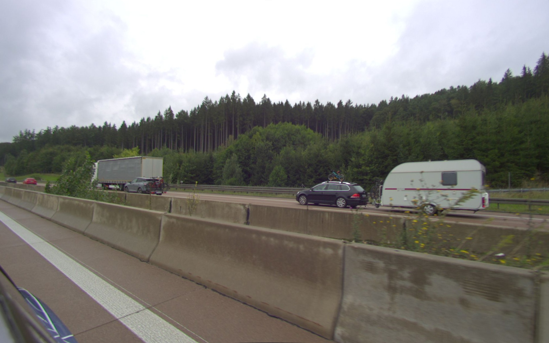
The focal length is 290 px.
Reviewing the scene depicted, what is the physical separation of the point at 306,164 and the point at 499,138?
75.0ft

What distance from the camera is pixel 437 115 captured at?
4600 cm

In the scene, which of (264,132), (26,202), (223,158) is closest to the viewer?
(26,202)

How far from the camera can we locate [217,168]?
64240 millimetres

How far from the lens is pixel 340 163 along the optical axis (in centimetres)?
4340

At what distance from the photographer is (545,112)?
29.9 m

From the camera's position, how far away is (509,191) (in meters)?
11.1

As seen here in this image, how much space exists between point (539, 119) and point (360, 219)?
33768 mm

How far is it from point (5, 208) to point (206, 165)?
184ft

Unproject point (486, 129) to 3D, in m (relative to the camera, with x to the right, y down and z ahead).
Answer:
(21.99, -4.03, 28.99)

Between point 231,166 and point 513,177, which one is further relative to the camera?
point 231,166

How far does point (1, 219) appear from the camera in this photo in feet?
33.2

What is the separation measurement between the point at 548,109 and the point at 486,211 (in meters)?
28.0

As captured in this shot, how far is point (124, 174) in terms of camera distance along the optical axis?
34.7 m

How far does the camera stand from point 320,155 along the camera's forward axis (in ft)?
138

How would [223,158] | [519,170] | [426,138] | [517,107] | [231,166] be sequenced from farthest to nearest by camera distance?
1. [223,158]
2. [231,166]
3. [426,138]
4. [517,107]
5. [519,170]

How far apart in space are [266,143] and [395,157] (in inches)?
1220

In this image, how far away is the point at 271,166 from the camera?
48768 mm

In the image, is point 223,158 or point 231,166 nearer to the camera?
point 231,166

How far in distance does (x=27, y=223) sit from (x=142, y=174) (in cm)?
2323

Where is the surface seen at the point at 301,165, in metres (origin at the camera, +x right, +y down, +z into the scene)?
(4.73, -0.79, 43.27)

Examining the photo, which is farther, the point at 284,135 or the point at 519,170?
the point at 284,135

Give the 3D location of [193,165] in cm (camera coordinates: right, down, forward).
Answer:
(-1819, -127, 6791)
